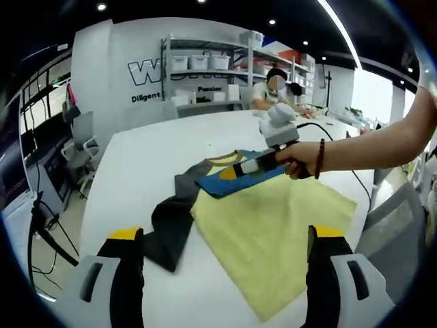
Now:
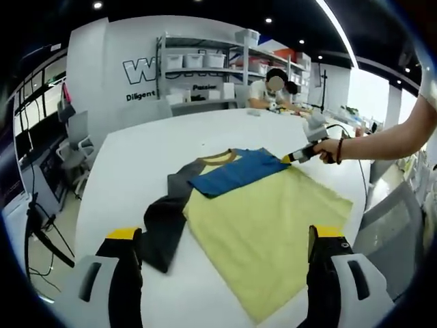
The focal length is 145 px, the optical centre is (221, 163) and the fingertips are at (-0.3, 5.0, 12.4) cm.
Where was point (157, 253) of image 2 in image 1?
[165, 252]
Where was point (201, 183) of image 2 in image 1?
[208, 183]
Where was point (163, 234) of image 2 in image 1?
[171, 233]
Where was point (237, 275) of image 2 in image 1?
[244, 273]
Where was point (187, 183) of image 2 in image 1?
[194, 183]
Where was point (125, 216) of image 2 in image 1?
[133, 215]
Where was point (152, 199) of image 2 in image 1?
[160, 199]
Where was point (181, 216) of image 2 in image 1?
[189, 216]
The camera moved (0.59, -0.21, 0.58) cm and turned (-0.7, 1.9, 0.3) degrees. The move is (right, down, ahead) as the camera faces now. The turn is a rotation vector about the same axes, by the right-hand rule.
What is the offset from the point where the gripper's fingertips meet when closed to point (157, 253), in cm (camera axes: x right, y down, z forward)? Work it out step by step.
Match in image 1: (165, 252)
Lens distortion: too large to triangulate
Estimated depth ≈ 18.6 cm
Right of the camera ≈ -10.5 cm
Down from the camera ≈ 14.8 cm
Offset = (right, down, depth) - fingertips = (-10.5, 14.8, 18.6) - (-0.3, 5.0, 12.4) = (-10.2, 9.8, 6.2) cm
Between the fingers? no
